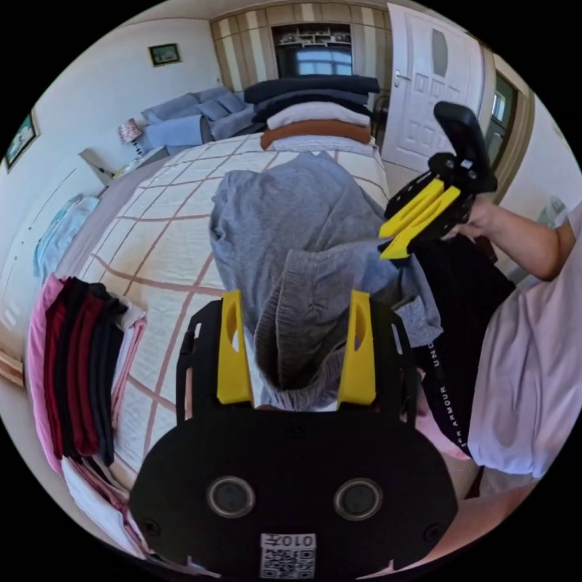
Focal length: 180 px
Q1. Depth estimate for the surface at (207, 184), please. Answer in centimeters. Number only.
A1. 49.1

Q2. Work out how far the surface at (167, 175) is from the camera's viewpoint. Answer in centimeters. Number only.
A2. 62.7

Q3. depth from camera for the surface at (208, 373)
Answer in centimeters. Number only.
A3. 6.7

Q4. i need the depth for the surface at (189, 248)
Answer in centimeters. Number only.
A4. 35.3

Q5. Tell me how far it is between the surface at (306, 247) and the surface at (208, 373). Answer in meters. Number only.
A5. 0.257

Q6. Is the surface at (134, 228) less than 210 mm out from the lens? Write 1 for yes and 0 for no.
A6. 0

